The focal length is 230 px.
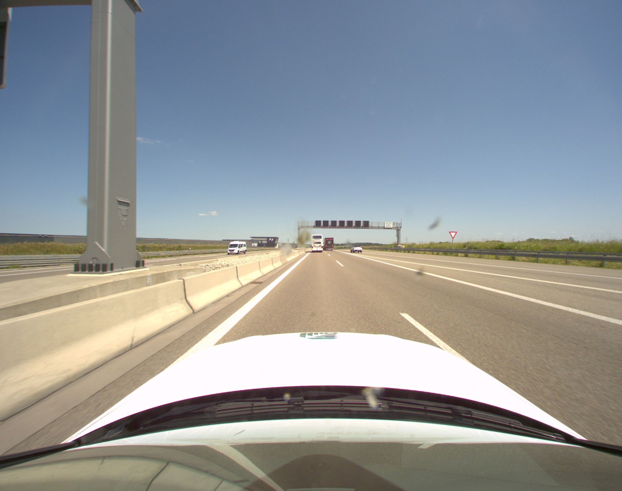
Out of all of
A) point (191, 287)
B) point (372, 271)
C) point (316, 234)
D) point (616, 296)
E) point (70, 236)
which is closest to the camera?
point (191, 287)

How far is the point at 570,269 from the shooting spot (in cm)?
1301

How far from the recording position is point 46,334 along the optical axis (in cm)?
263

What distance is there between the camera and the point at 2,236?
4771cm

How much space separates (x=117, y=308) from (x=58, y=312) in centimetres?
80

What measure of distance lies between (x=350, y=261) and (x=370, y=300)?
49.2 ft

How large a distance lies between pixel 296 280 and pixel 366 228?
46.3 meters

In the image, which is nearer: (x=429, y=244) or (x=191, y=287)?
(x=191, y=287)

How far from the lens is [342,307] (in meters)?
5.63

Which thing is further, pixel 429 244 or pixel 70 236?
pixel 70 236

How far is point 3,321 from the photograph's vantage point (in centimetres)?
231

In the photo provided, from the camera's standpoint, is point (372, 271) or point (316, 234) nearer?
point (372, 271)

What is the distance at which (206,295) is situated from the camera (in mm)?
6178

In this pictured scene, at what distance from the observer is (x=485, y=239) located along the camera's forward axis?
93.2ft

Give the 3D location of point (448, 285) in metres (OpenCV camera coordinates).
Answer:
(4.65, 1.45, 8.15)

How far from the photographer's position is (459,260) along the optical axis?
21251 millimetres

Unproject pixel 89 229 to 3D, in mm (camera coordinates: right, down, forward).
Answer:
(-4412, -289, 4542)

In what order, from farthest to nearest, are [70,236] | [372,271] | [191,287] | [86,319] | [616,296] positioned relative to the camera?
[70,236] → [372,271] → [616,296] → [191,287] → [86,319]

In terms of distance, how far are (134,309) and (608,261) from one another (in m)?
25.4

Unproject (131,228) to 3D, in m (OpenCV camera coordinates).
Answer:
(-4.03, -0.35, 5.09)

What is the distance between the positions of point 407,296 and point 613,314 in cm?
392

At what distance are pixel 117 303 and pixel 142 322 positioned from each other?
0.59 m

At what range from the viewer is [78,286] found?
3.52 metres
